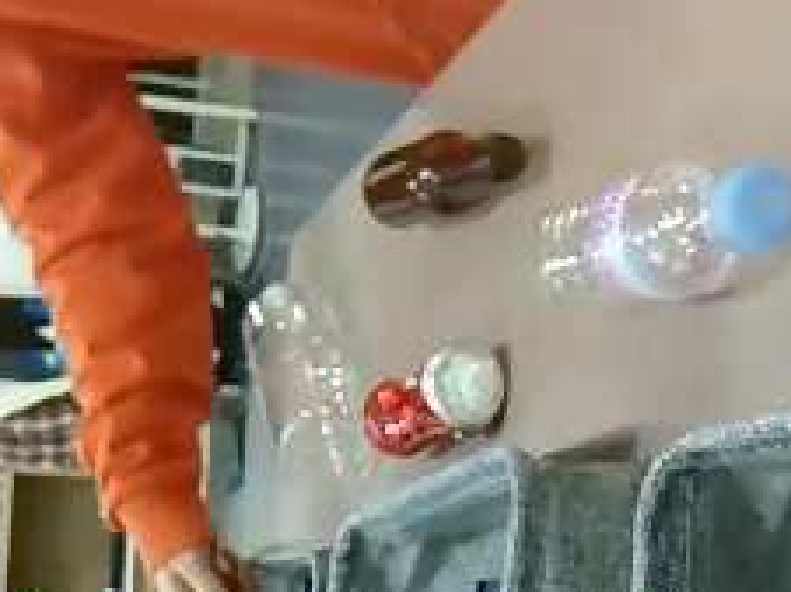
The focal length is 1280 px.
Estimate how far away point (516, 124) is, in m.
0.74
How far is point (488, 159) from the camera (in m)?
0.71
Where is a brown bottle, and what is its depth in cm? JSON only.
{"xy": [439, 173], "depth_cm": 74.4}
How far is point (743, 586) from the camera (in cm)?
40.3
